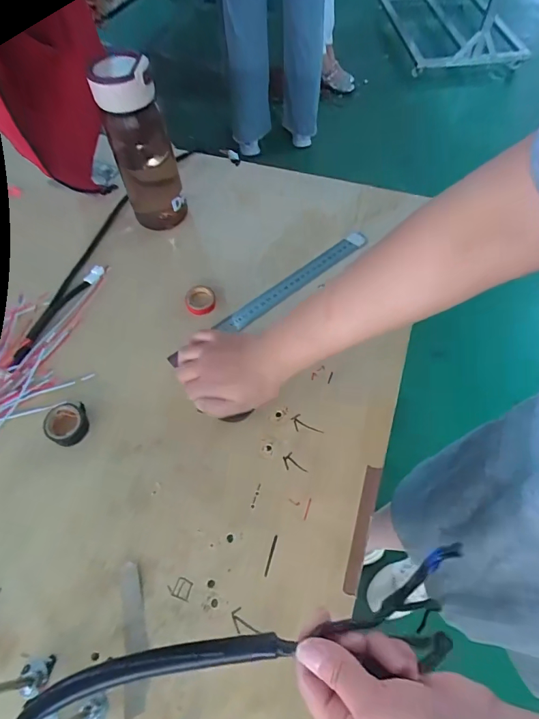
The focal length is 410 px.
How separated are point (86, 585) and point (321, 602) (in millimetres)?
213

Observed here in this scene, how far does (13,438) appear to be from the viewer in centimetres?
43.9

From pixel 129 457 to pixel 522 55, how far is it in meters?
2.73

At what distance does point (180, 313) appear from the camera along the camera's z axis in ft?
1.80

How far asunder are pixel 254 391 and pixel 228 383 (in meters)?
0.03

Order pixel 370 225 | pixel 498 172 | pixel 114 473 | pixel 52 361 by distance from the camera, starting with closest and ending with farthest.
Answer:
1. pixel 498 172
2. pixel 114 473
3. pixel 52 361
4. pixel 370 225

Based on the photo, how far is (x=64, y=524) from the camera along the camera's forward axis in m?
0.40

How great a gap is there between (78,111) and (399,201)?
47.8cm

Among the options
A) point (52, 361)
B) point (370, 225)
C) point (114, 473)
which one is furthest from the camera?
point (370, 225)

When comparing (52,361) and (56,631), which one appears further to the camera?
(52,361)

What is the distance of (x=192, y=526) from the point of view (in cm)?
39.5

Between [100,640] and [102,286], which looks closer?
[100,640]

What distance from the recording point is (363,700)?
0.692ft

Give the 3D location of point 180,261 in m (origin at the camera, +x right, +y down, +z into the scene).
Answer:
(-0.128, -0.140, 0.582)

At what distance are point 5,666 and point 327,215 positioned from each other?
0.62m

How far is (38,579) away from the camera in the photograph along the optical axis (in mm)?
376

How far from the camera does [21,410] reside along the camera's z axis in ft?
1.49

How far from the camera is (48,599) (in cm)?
36.9

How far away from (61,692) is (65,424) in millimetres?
252

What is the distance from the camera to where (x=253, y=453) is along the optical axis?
430mm

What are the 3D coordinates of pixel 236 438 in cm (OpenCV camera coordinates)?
(-3.6, 8.6, 43.7)

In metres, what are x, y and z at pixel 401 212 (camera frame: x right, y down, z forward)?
(0.198, -0.221, 0.610)

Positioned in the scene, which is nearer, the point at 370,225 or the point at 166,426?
the point at 166,426
